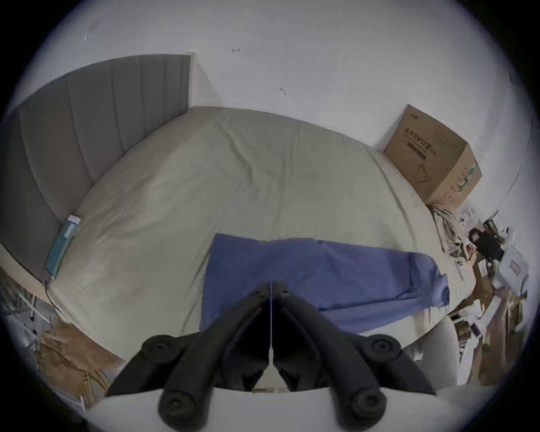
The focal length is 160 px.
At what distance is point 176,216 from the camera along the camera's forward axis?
0.272 meters

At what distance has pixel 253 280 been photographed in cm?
22.7

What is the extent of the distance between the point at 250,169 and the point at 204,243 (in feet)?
0.797

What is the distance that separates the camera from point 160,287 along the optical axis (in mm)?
185

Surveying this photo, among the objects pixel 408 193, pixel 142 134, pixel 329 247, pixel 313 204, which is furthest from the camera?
pixel 408 193

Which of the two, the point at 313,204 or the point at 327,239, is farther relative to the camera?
the point at 313,204

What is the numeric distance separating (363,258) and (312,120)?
97.3 centimetres

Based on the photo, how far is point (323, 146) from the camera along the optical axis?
668 mm

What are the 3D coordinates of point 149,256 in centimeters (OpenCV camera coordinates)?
(-19.7, 6.6, 20.9)

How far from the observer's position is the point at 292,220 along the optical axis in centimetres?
32.9

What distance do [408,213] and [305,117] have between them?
0.838m

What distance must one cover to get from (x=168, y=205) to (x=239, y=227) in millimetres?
158

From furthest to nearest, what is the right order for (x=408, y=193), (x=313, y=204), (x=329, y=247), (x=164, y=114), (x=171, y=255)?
(x=408, y=193) → (x=164, y=114) → (x=313, y=204) → (x=329, y=247) → (x=171, y=255)

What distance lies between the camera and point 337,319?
206 mm

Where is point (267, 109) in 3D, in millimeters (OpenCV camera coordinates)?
(-20, -689, 877)

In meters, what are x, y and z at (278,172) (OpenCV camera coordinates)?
(0.022, -0.124, 0.436)

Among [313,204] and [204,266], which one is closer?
[204,266]

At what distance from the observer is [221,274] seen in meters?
0.223

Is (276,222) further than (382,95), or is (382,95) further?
(382,95)

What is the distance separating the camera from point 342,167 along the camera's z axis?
0.567 metres

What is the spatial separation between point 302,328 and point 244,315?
29 mm

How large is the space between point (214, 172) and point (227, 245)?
0.700 ft

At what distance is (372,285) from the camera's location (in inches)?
10.21
